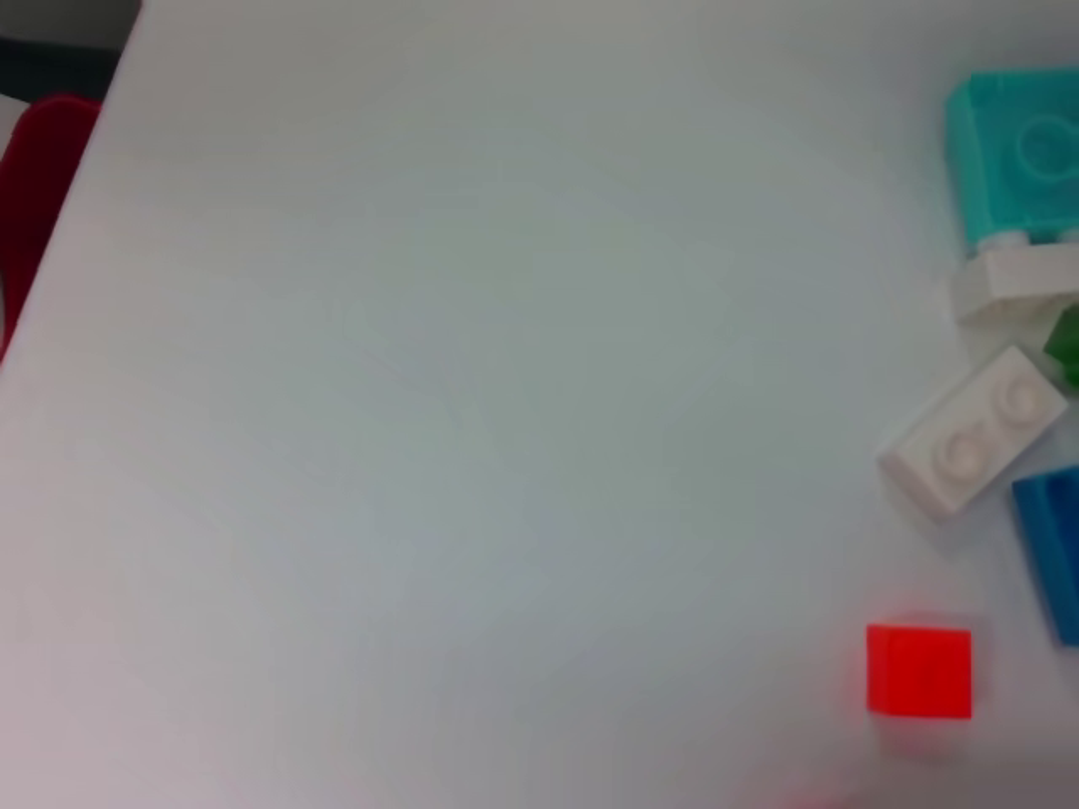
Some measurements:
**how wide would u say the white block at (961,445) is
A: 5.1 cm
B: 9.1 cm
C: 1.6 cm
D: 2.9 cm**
C

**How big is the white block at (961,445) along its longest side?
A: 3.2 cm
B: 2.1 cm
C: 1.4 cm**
A

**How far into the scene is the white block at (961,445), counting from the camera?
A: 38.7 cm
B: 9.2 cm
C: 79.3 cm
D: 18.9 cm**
D

